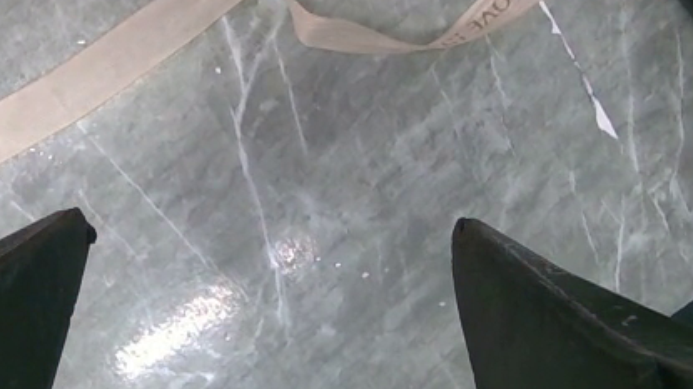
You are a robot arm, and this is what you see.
Along where the gripper points, the separation between its tips and the cream ribbon strip is 12.8 cm.
Seen from the wrist camera, the cream ribbon strip is offset from the fingertips by 11.0 cm left.
